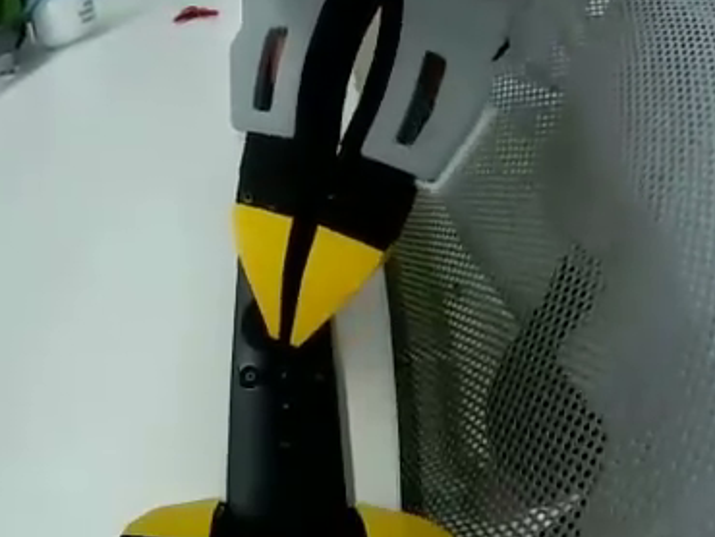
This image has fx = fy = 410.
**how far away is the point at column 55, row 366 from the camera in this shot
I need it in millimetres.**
138 millimetres

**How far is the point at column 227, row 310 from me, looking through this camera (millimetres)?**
173 millimetres

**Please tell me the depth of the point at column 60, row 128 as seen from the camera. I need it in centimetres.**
26.8 centimetres

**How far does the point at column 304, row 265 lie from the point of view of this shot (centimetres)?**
13.4 centimetres

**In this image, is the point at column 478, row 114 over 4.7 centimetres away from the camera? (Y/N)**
Y

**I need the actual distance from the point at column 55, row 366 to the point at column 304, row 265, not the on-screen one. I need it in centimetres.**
12.0 centimetres

